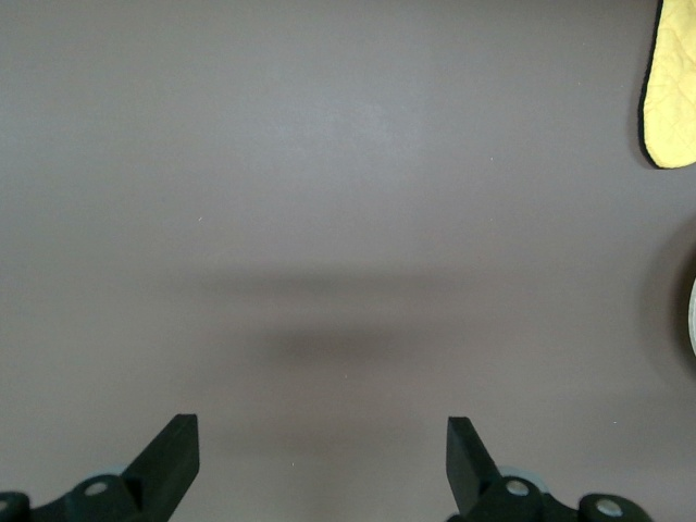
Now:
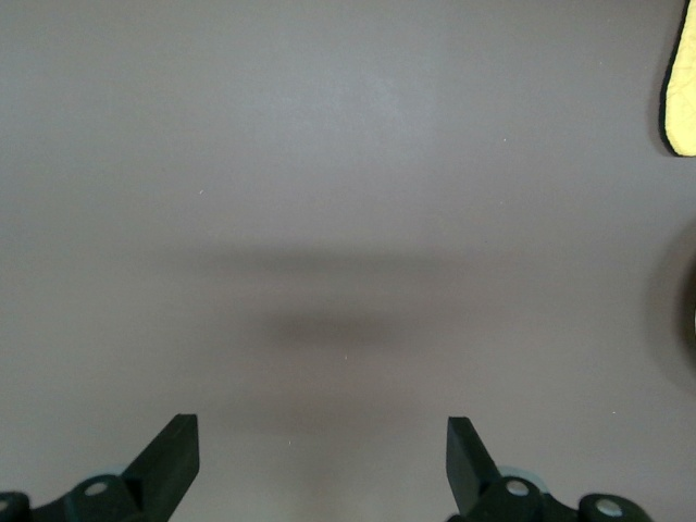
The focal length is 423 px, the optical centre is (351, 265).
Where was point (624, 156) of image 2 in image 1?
[608, 169]
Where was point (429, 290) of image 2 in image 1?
[424, 306]
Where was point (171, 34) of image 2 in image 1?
[169, 71]
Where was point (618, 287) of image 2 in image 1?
[610, 297]
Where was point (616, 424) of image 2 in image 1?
[616, 433]
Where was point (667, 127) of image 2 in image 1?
[646, 141]
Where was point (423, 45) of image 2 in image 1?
[409, 72]
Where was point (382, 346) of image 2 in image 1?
[381, 362]
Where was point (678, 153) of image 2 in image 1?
[659, 166]
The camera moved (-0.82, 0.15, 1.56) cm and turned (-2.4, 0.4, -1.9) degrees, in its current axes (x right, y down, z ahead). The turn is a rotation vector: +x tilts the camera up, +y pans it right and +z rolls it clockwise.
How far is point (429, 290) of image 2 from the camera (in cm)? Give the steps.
In image 1: (424, 306)
Lens distortion: small
With the camera's turn undone = (424, 306) rotated by (2.4, -0.4, 1.9) degrees = (420, 290)
Parallax in x = 420 - 429 = -9 px, too small to triangulate
Depth by eye ≈ 54.1 cm
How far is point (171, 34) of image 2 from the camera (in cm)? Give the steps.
In image 1: (169, 71)
Lens distortion: small
With the camera's turn undone = (169, 71) rotated by (2.4, -0.4, 1.9) degrees = (169, 42)
Parallax in y = 42 - 34 = 8 px, too small to triangulate
Depth by eye ≈ 47.0 cm
